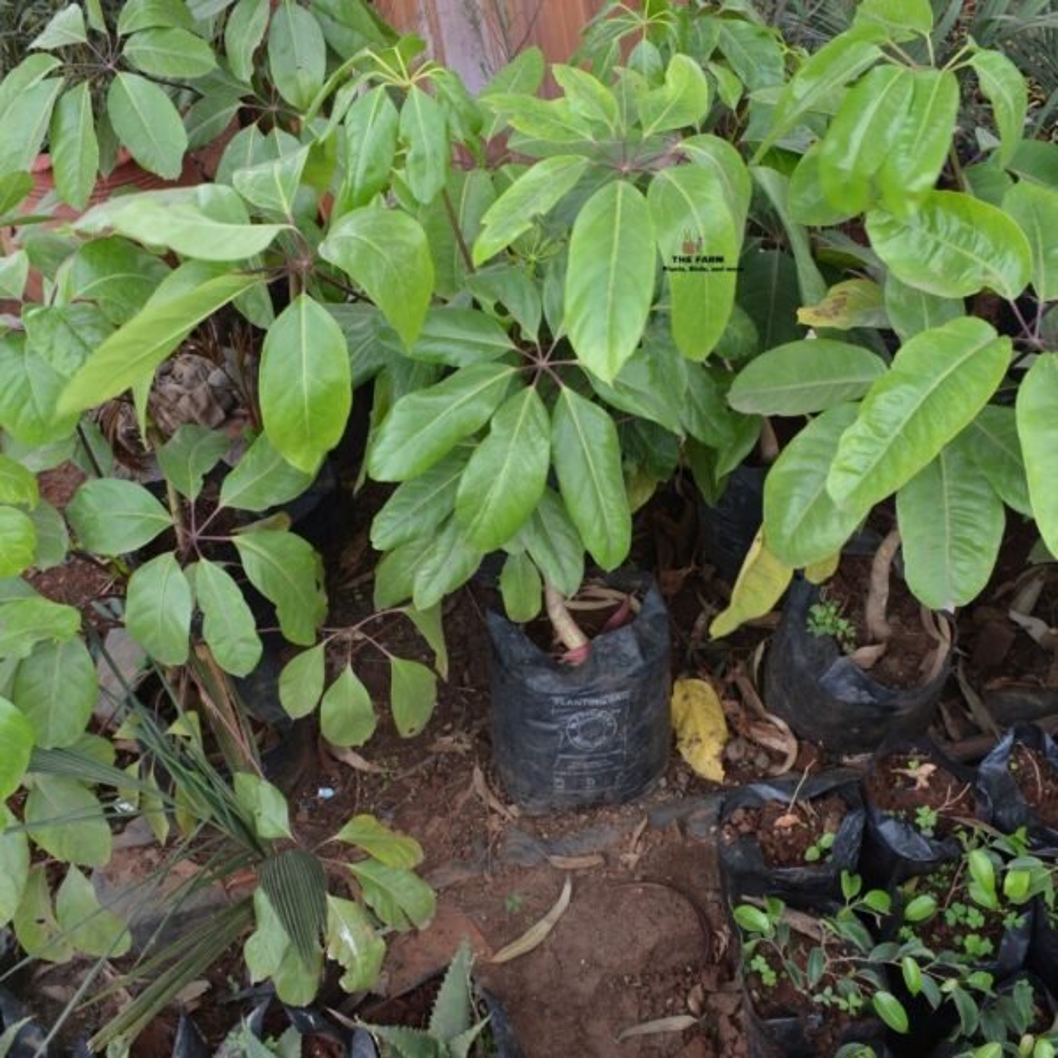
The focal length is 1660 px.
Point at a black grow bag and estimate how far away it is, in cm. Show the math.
Location: (582, 711)
Edge pixels: (512, 796), (665, 610)
Size in pixels = sqrt((665 - 512)^2 + (796 - 610)^2) = 241 px
Real size: about 26.5 cm
Depth = focal length * real size / size in pixels = 1660 * 26.5 / 241 = 182.5 cm
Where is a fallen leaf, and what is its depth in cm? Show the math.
Location: (699, 727)
Edge pixels: (688, 679), (715, 782)
Size in pixels = sqrt((715 - 688)^2 + (782 - 679)^2) = 106 px
Real size: about 12.5 cm
Depth = focal length * real size / size in pixels = 1660 * 12.5 / 106 = 195.8 cm
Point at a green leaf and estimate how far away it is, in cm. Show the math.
Location: (149, 341)
Edge pixels: (59, 408), (258, 275)
Size in pixels = sqrt((258 - 59)^2 + (408 - 275)^2) = 239 px
Real size: about 17.7 cm
Depth = focal length * real size / size in pixels = 1660 * 17.7 / 239 = 122.9 cm
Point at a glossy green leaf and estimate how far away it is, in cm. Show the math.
Location: (609, 277)
Edge pixels: (602, 378), (619, 180)
Size in pixels = sqrt((619 - 602)^2 + (378 - 180)^2) = 199 px
Real size: about 14.8 cm
Depth = focal length * real size / size in pixels = 1660 * 14.8 / 199 = 123.5 cm
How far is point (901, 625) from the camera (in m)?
1.867
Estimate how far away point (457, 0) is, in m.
2.557
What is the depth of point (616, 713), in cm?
182.5
